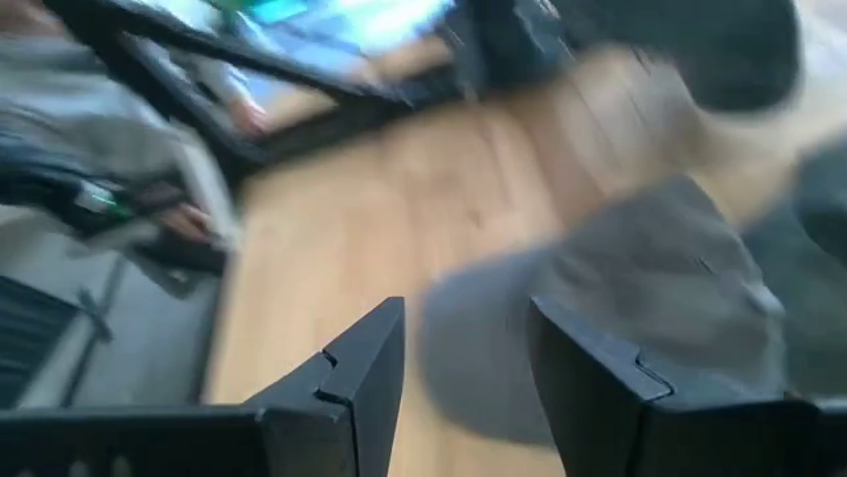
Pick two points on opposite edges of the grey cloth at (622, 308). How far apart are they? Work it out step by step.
Real span ~ 21.5 cm
Endpoints: (418, 354), (761, 278)
Span in the image = sqrt((761 - 418)**2 + (354 - 278)**2) = 351 px
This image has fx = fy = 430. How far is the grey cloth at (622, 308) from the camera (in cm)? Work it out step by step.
Depth = focal length * real span / span in the image = 430 * 21.5 / 351 = 26.3 cm
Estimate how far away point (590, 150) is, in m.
0.397
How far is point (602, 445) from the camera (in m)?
0.069
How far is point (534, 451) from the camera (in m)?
0.279
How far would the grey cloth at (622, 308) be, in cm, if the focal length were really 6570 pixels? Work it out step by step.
Depth = focal length * real span / span in the image = 6570 * 21.5 / 351 = 402.4 cm
